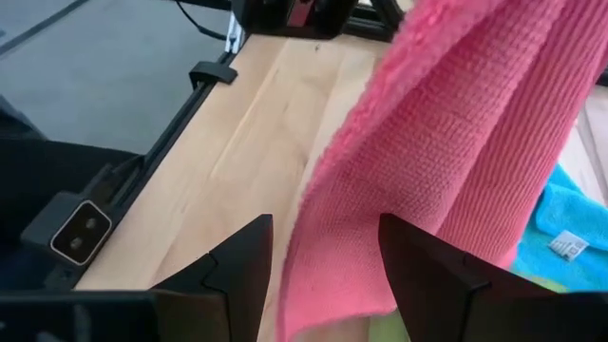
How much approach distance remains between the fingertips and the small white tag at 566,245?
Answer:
About 14.1 cm.
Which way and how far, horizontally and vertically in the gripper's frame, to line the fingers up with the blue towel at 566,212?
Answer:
The alignment correction needed for the blue towel at 566,212 in the gripper's frame is 24.0 cm to the right and 8.0 cm down.
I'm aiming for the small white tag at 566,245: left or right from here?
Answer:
Right, I think.
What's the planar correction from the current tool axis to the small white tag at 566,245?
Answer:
It's 23.0 cm to the right and 10.3 cm down.
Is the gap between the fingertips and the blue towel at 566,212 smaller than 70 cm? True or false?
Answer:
true
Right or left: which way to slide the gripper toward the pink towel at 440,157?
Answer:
Right, that's it.
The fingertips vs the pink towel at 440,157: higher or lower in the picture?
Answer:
The fingertips are lower in the picture.
